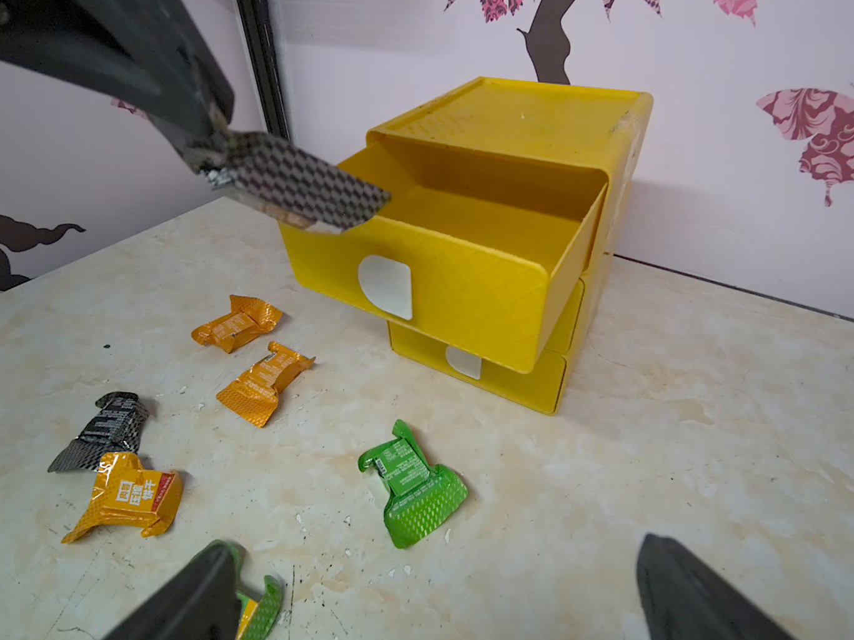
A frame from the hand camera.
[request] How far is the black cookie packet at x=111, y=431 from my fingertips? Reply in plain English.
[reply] The Euclidean distance from the gripper fingertips to the black cookie packet at x=111, y=431 is 40.8 centimeters.
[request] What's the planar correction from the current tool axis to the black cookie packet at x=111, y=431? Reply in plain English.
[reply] The sideways and vertical offset from the gripper's axis to the black cookie packet at x=111, y=431 is 29.6 centimeters left and 15.9 centimeters down.
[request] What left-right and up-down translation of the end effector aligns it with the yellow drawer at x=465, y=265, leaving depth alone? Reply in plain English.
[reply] For a straight-on approach to the yellow drawer at x=465, y=265, shift the end effector 1.1 centimeters right and 1.6 centimeters up.
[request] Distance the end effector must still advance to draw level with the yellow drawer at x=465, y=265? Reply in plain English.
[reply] Moving straight along its axis, the tool tip reaches the level of the yellow drawer at x=465, y=265 after 14.6 centimeters.
